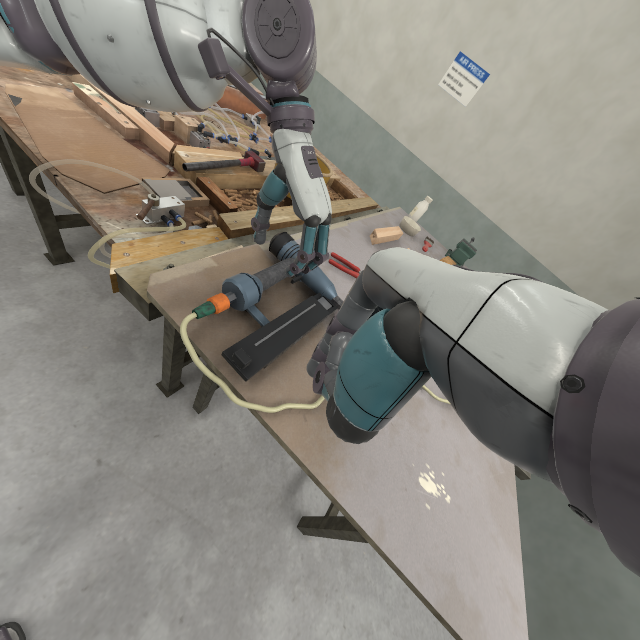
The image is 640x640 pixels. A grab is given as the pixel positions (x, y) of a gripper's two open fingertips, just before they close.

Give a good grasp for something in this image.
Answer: [[260, 322], [296, 356]]

